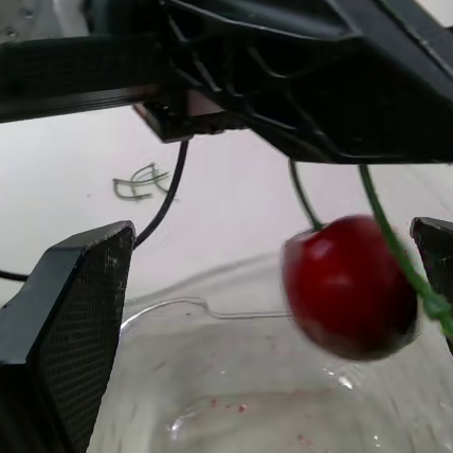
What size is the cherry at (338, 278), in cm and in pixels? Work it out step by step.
Physical size ~ 2.5 cm
Opposite edges: (313, 233), (380, 353)
Size in pixels = sqrt((380 - 313)**2 + (353 - 233)**2) = 137 px
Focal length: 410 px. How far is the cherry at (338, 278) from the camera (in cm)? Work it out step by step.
Distance from the camera = focal length * physical size / size in pixels = 410 * 2.5 / 137 = 7.5 cm
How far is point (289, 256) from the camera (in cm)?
8.5
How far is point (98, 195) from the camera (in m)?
0.372
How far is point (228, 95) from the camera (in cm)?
7.6
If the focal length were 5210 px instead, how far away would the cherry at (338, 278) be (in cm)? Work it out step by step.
Distance from the camera = focal length * physical size / size in pixels = 5210 * 2.5 / 137 = 95.1 cm
